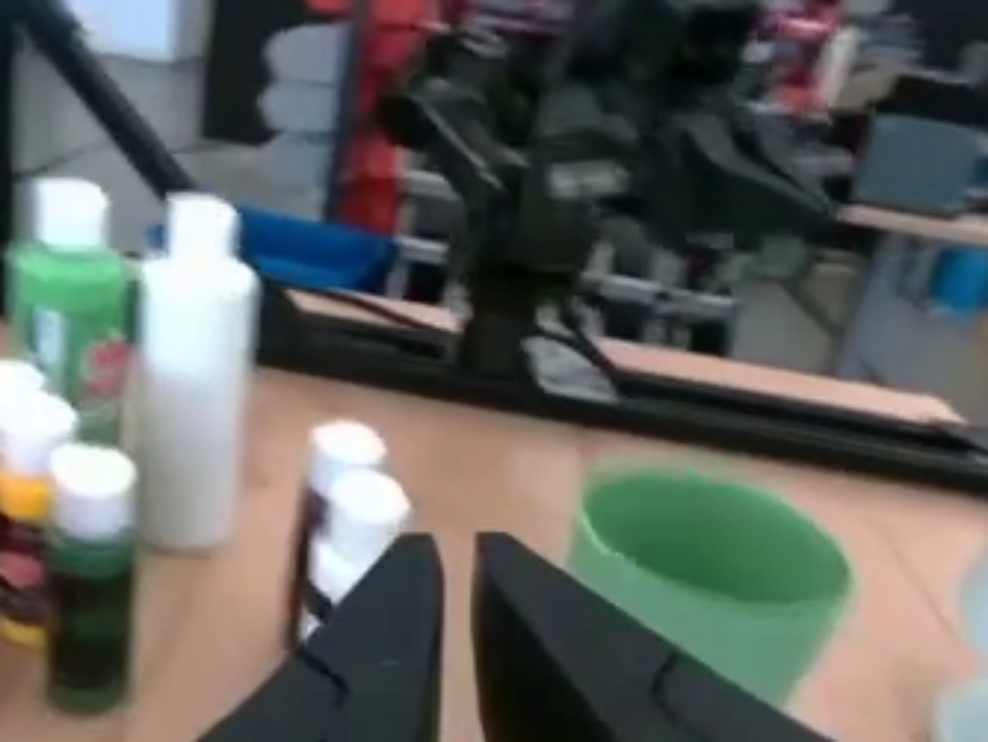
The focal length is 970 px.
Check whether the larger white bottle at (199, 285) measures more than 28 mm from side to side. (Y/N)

Y

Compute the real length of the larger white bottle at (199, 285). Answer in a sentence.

I make the larger white bottle at (199, 285) about 165 mm.

